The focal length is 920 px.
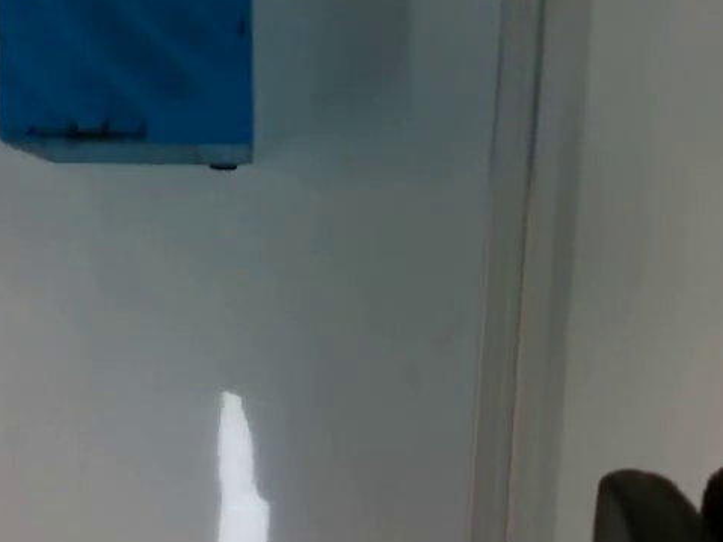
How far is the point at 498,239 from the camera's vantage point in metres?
0.243

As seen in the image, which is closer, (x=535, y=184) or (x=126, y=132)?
(x=126, y=132)

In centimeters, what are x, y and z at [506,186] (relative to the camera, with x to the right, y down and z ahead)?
(3.8, -2.2, 24.3)

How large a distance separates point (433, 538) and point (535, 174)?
0.326 ft

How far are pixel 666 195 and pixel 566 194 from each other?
0.087 ft

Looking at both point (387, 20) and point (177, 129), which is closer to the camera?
point (177, 129)

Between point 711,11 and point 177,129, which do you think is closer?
point 177,129

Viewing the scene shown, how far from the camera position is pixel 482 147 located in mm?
243

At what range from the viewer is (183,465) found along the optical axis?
0.236 meters

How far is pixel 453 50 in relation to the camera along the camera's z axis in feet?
0.793

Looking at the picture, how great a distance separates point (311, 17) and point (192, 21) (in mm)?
58

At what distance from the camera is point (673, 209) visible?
0.248m

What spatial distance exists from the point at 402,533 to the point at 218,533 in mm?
48

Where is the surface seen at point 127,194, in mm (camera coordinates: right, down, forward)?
(-60, -20, 234)

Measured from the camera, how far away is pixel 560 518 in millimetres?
246

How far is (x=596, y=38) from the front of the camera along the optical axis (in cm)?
24.6

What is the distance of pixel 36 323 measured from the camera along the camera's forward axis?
232mm

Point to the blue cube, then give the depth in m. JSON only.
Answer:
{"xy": [126, 27], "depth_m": 0.185}
